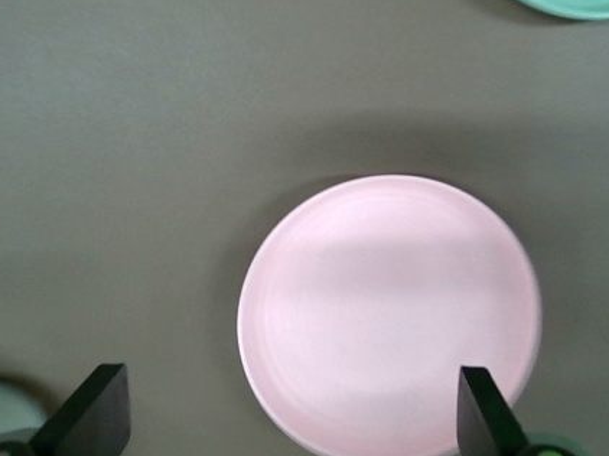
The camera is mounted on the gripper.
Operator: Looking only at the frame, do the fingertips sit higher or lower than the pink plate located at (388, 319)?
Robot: lower
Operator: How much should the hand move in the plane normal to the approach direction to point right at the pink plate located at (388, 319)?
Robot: right: 5.3 cm and down: 5.0 cm
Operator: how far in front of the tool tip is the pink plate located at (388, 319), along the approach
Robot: 22.4 cm
